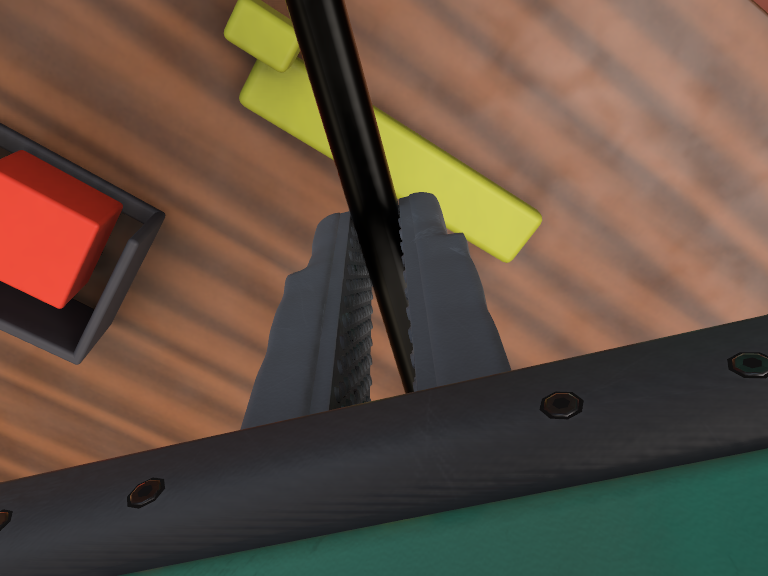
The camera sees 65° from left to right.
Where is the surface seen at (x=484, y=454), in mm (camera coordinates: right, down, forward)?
(11, 18, 64)

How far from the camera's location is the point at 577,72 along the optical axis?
0.27 meters

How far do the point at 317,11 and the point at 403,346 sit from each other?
9.8 centimetres

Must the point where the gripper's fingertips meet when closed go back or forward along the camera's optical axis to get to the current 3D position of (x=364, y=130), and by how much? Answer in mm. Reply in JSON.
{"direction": "back", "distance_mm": 26}

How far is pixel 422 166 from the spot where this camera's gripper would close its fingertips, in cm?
10.0

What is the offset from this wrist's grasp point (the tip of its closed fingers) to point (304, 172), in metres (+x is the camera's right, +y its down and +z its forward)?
(-0.038, -0.040, 0.103)

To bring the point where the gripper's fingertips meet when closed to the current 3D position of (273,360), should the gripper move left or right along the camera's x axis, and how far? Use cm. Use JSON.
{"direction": "left", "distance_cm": 2.1}

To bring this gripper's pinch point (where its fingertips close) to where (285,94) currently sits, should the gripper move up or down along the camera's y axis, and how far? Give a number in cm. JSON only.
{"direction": "up", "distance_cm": 6.9}

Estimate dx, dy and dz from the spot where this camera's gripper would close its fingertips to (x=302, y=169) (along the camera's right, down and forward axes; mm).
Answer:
(-39, -42, 102)

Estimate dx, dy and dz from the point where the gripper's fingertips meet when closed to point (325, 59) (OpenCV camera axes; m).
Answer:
(-0.015, -0.042, -0.034)

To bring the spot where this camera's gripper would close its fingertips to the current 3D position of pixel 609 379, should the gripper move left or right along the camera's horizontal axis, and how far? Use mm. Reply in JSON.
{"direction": "right", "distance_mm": 26}

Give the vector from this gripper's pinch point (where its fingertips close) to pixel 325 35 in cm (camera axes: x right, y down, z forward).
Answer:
(-1.5, -4.7, -3.7)

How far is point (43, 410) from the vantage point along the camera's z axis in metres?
0.35

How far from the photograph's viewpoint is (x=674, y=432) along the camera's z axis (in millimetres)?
60

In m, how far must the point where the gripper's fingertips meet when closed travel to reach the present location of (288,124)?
0.11

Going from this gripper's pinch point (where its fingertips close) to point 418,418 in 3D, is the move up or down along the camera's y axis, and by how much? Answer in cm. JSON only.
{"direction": "down", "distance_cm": 3.1}

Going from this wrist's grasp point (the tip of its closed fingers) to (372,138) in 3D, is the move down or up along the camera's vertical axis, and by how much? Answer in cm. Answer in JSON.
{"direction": "up", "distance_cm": 2.5}

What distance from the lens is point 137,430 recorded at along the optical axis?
357mm
